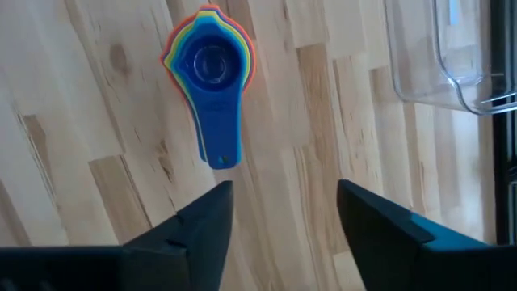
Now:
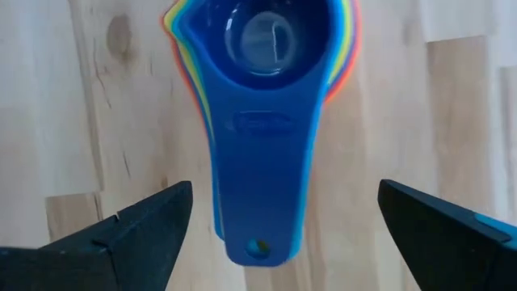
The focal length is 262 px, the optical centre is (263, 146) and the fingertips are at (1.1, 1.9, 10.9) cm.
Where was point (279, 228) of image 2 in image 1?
[230, 150]
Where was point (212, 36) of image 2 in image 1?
[190, 70]
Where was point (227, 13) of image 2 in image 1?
[194, 59]
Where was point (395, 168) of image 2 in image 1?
[287, 118]
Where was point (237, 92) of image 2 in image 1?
[204, 94]
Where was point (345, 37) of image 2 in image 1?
[247, 62]
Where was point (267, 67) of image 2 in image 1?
[216, 80]
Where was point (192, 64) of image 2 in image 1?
[183, 84]
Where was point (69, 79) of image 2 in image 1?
[89, 88]
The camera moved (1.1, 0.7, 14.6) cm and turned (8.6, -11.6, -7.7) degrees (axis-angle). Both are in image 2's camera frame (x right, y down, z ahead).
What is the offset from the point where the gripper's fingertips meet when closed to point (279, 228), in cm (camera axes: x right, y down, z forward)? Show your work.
In image 1: (230, 150)
Lens distortion: small
With the camera's turn undone = (230, 150) rotated by (-8.6, 11.6, 7.7) degrees = (280, 189)
Parallax in y = 189 − 228 = -39 px
Pixels from centre = 189 − 146 = 43 px
Depth = (focal length × move down − pixels from centre × move ahead) ÷ parallax = (262 × 0.7 − 43 × 14.6) ÷ (-39) = (183.4 − 627.8) ÷ (-39) = -444.4 ÷ (-39) = 11.4 cm
Right of the camera = (x − centre x) × depth ÷ focal length = (279 − 263) × 11.4 ÷ 262 = 0.7 cm
Down from the camera = (y − centre y) × depth ÷ focal length = (228 − 146) × 11.4 ÷ 262 = 3.6 cm
From the fingertips = (right, down, depth) − fingertips = (0.7, 3.6, 11.4) − (1.1, 1.9, 10.9) = (-0.4, 1.7, 0.5) cm
Is that point where the fingertips would close? maybe
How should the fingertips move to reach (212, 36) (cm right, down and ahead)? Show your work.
In image 1: (190, 70)
Lens distortion: small
With the camera's turn undone = (190, 70) rotated by (-8.6, 11.6, 7.7) degrees = (254, 108)
Parallax in y = 108 − 36 = 72 px
Pixels from centre = 108 − 146 = -38 px
Depth = (focal length × move down − pixels from centre × move ahead) ÷ parallax = (262 × 0.7 − (-38) × 14.6) ÷ 72 = (183.4 − (-554.8)) ÷ 72 = 738.2 ÷ 72 = 10.3 cm
Right of the camera = (x − centre x) × depth ÷ focal length = (212 − 263) × 10.3 ÷ 262 = -2.0 cm
Down from the camera = (y − centre y) × depth ÷ focal length = (36 − 146) × 10.3 ÷ 262 = -4.3 cm
From the fingertips = (right, down, depth) − fingertips = (-2.0, -4.3, 10.3) − (1.1, 1.9, 10.9) = (-3.1, -6.2, -0.6) cm
Is that point where the fingertips would close? no
